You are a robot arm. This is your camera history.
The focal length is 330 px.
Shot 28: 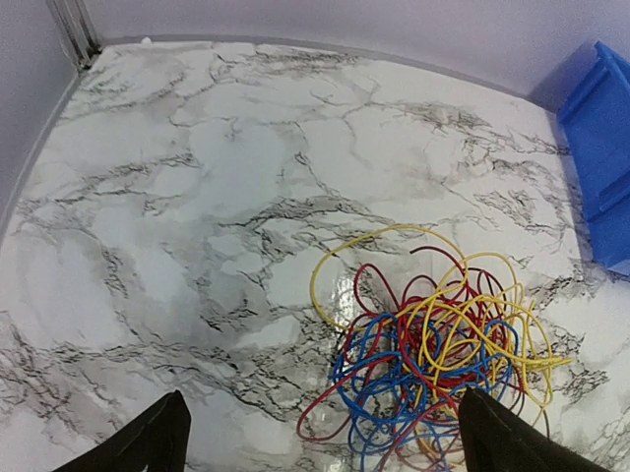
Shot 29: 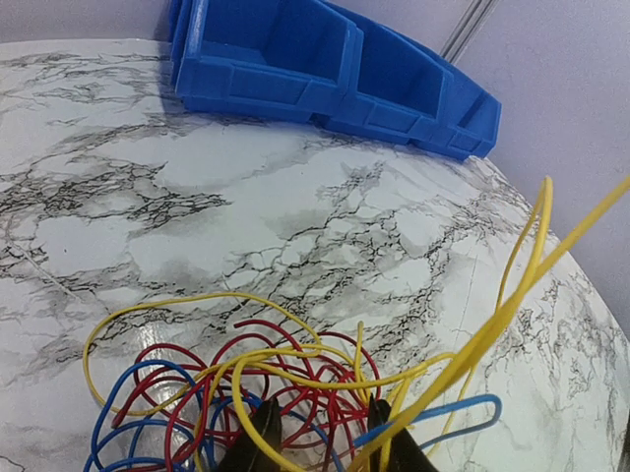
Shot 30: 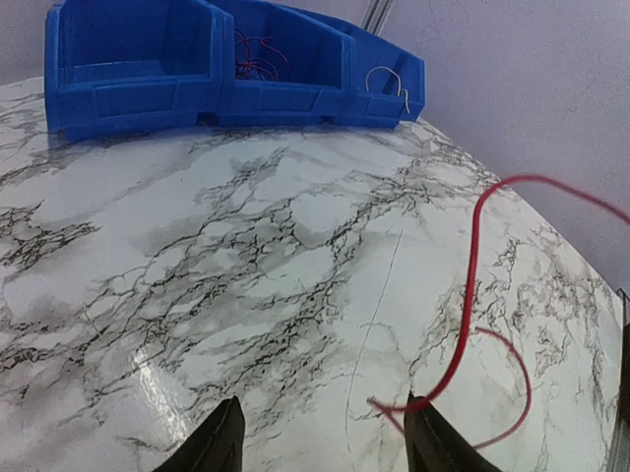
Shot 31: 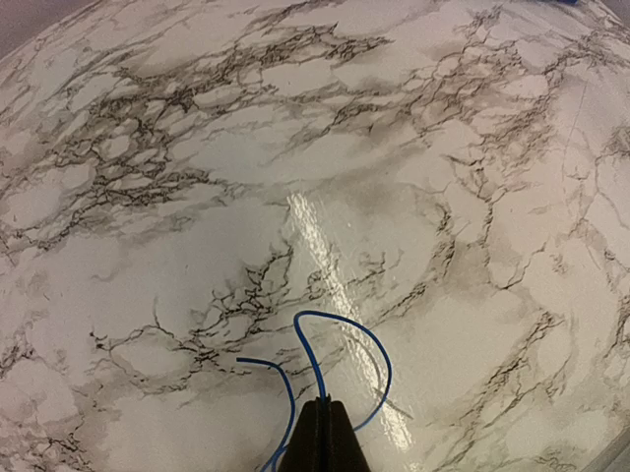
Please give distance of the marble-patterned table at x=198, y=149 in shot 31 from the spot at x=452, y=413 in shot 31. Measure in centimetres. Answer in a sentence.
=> I'd say 24.0 cm.
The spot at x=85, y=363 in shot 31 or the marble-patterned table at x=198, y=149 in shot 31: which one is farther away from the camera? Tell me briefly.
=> Looks like the marble-patterned table at x=198, y=149 in shot 31.
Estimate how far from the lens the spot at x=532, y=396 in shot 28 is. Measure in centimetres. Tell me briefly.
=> About 20.0 cm.
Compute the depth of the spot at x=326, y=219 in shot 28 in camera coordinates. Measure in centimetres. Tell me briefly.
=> Roughly 23.4 cm.
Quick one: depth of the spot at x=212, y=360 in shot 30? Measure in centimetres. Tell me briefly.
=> 15.5 cm or so.
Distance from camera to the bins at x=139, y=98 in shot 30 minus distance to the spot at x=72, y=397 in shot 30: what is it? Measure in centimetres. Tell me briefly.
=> 11.3 cm farther.
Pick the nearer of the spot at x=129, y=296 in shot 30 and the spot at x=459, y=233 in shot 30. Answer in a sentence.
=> It's the spot at x=129, y=296 in shot 30.
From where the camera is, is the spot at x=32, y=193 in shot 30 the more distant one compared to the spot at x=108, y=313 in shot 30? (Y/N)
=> Y
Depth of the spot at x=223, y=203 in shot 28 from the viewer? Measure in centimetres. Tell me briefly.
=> 22.9 cm from the camera.
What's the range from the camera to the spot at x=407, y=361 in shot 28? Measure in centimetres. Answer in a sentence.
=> Its depth is about 17.7 cm.
